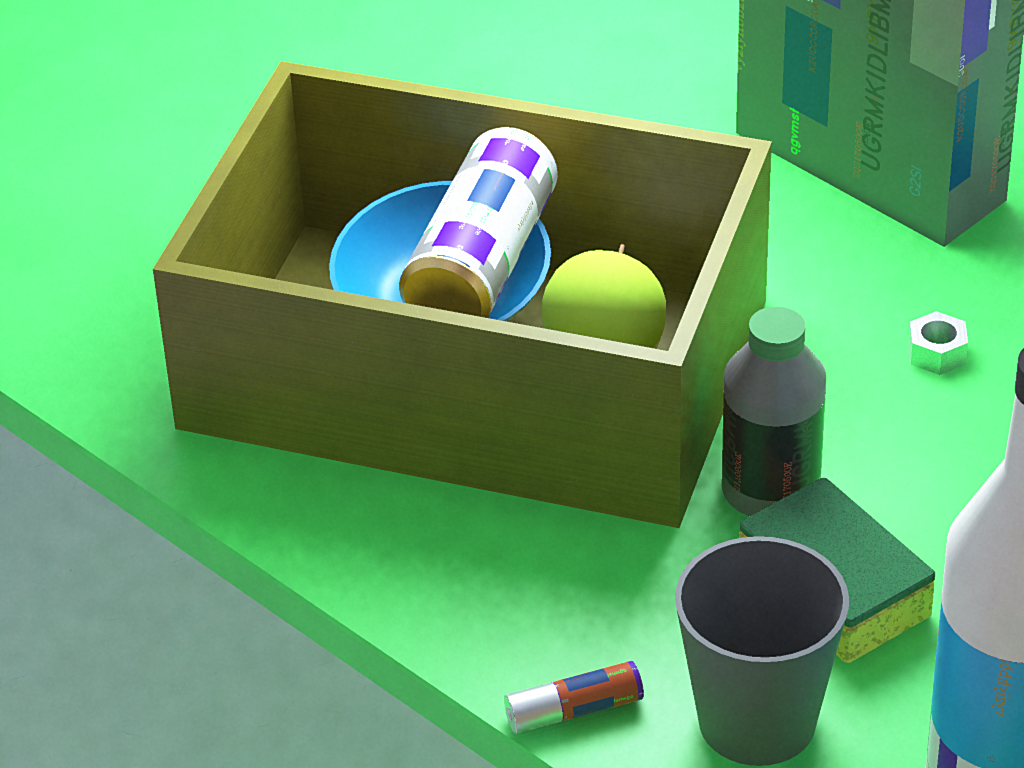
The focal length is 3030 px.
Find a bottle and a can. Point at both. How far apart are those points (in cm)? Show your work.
Bottle: at (772, 413), depth ≈ 162.2 cm
Can: at (481, 224), depth ≈ 166.8 cm
Offset across the image ≈ 18.7 cm
Depth offset = 166.8 - 162.2 = 4.6 cm
Straight-line distance = √(offset across the image² + depth offset²) = √(18.7² + 4.6²) = 19.3 cm
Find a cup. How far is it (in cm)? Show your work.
Position in the image: (760, 620)
Opposite edges: (749, 537), (792, 757)
Apparent size = √((792 - 749)² + (757 - 537)²) = 224 px
Real size ≈ 11.4 cm
Depth = focal length × real size / apparent size = 3030 × 11.4 / 224 = 154.2 cm
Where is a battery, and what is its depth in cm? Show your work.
Position in the image: (573, 697)
Opposite edges: (506, 715), (641, 678)
Apparent size = √((641 - 506)² + (715 - 678)²) = 140 px
Real size ≈ 7.3 cm
Depth = focal length × real size / apparent size = 3030 × 7.3 / 140 = 158.0 cm
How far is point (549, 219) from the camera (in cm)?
181.0
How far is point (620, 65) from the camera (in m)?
1.99
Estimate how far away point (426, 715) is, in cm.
161.0
